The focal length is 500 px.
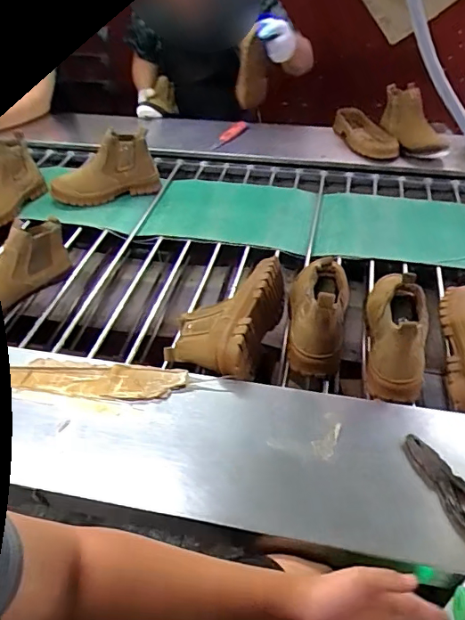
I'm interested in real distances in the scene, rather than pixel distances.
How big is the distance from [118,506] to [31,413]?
0.21 m

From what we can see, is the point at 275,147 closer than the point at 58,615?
No

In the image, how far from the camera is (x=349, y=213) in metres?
1.23

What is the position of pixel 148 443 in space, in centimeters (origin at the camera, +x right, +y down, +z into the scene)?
(-12.4, 19.6, 73.0)

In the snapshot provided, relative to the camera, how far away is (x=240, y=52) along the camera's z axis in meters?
1.36

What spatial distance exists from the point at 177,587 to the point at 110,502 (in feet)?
0.75

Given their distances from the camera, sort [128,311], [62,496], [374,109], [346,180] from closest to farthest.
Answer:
1. [62,496]
2. [346,180]
3. [128,311]
4. [374,109]

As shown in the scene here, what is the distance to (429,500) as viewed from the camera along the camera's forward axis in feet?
2.15

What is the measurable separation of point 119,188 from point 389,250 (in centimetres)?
69.5

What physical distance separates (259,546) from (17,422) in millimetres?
403

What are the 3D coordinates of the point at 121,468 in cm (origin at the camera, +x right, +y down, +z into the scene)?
(-15.7, 22.3, 70.2)

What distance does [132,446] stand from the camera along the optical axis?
72.6 cm

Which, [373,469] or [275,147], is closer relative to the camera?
[373,469]

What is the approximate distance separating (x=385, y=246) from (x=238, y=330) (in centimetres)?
49.8

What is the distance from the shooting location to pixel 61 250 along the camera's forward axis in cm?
100.4

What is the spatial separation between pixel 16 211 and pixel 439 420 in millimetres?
1054

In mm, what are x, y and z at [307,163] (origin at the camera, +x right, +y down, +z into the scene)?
(209, -408, 1383)

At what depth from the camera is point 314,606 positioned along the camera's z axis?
0.46 metres

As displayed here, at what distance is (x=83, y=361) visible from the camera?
2.786ft

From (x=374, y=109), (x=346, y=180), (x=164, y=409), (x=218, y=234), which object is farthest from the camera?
(x=374, y=109)

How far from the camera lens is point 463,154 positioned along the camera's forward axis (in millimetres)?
1410

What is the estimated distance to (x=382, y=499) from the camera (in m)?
0.66

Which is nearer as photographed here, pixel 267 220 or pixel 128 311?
pixel 267 220
